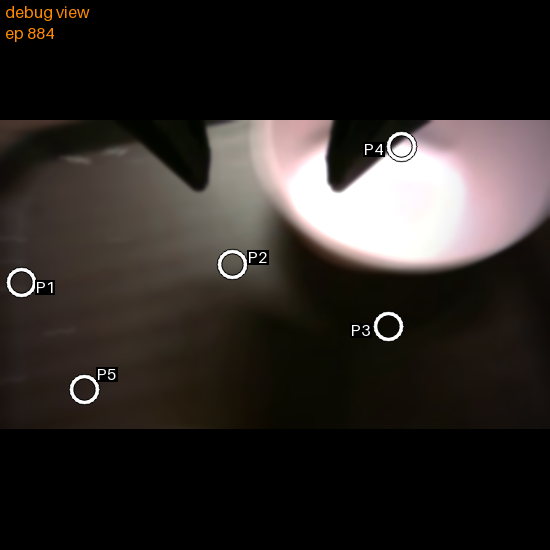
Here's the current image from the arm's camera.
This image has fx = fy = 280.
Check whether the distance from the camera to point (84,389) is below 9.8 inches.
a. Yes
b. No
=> a
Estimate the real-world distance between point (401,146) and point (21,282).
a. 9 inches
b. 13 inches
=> a
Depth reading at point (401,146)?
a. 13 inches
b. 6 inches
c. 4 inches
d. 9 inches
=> b
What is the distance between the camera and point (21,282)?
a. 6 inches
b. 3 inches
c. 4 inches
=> a
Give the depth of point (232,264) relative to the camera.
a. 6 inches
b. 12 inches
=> a
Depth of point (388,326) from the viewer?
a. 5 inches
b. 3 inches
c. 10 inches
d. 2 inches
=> a
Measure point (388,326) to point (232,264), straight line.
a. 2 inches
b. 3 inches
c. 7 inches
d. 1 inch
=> b
